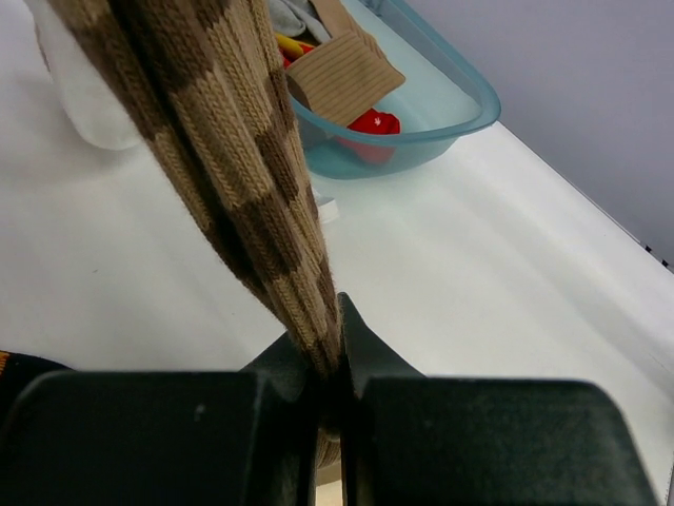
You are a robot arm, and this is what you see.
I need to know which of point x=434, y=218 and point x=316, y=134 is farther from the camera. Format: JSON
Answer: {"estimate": "point x=434, y=218"}
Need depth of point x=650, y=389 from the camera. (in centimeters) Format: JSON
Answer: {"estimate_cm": 38.1}
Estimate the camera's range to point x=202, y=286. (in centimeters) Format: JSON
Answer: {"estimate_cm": 26.0}
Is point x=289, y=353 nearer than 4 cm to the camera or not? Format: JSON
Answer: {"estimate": false}
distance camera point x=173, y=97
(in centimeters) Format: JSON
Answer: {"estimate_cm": 6.6}
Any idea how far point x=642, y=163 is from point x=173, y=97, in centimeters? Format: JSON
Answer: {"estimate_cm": 74.1}
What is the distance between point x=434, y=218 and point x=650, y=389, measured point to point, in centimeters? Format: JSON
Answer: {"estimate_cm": 25.5}
